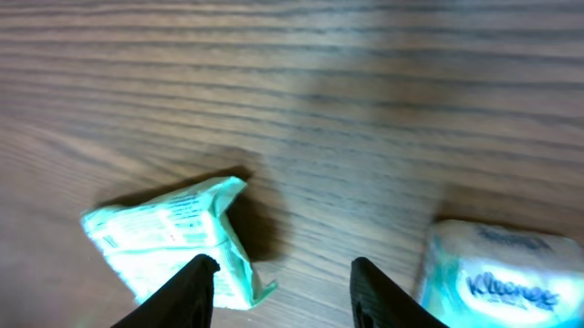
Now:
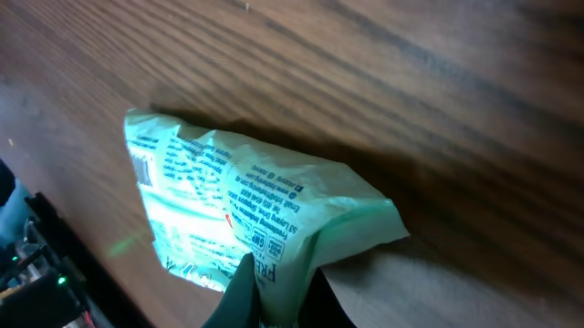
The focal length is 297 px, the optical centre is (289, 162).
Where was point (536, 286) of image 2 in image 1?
[282, 257]
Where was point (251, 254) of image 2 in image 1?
moved
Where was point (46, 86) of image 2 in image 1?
out of view
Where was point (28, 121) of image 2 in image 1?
out of view
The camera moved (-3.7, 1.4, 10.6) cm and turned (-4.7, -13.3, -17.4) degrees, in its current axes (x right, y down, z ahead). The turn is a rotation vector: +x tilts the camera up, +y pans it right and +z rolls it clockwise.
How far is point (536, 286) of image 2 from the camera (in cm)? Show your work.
Match in image 1: (282, 257)
Lens distortion: small
Corrected for the turn = (282, 257) rotated by (4.7, 13.3, 17.4) degrees = (326, 236)
Parallax in x = 326 − 536 = -210 px
Pixels from centre = 326 − 289 = 37 px
Depth = (focal length × move right − pixels from centre × move ahead) / parallax = (297 × (-3.7) − 37 × 10.6) / (-210) = (-1098.9 − 392.2) / (-210) = -1491.1 / (-210) = 7.1 cm
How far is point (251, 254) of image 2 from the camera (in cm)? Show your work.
Match in image 1: it moved, so can't triangulate
Depth ≈ 8.9 cm
